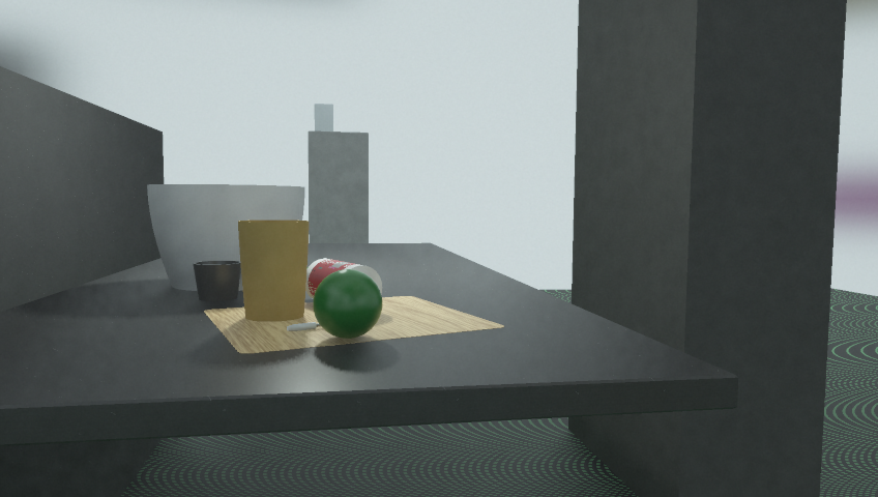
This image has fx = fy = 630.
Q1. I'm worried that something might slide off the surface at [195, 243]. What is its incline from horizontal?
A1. 78 deg

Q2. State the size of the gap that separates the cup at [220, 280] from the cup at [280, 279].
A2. 4 inches

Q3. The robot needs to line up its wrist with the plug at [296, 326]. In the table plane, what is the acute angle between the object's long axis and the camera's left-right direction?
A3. 35 deg

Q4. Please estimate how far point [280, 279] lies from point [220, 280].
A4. 8 inches

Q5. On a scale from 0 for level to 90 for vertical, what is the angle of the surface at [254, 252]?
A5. 87 deg

